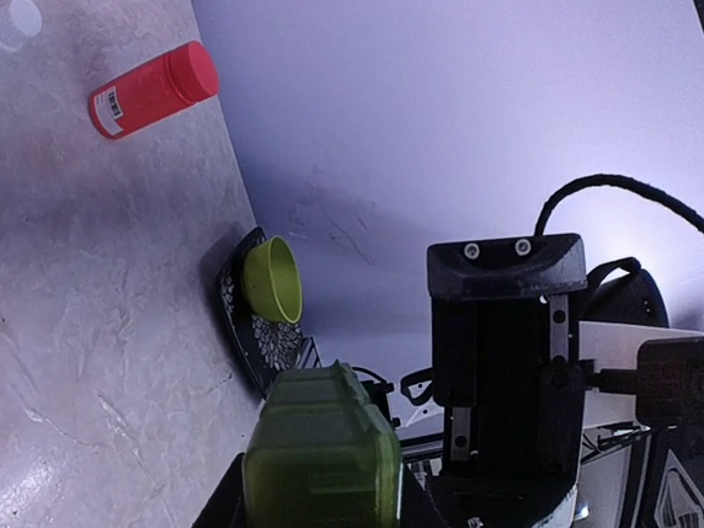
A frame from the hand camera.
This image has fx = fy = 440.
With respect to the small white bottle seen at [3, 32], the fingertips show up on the right side of the frame.
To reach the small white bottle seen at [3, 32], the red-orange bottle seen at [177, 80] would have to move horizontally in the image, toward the left.
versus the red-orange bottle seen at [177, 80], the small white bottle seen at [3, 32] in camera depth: closer
